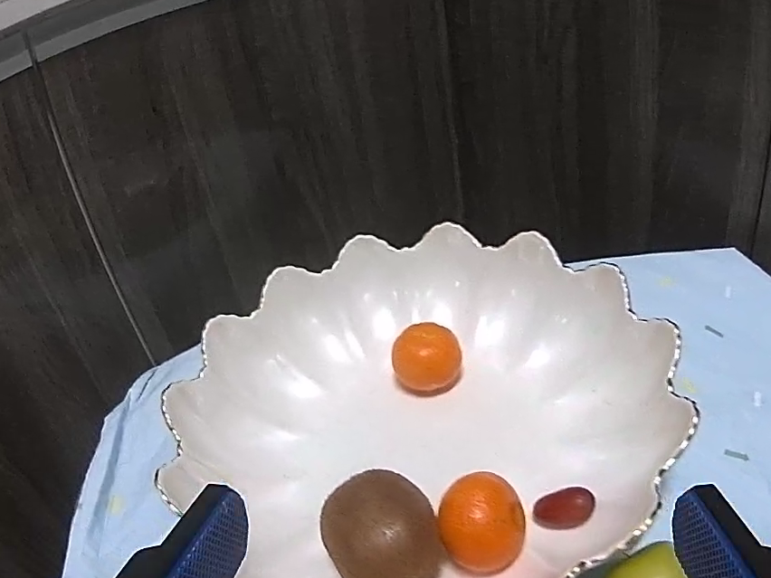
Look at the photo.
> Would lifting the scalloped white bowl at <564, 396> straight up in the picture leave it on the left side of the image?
no
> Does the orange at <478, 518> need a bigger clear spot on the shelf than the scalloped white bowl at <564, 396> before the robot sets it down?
no
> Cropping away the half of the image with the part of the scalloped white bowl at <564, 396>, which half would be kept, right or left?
left
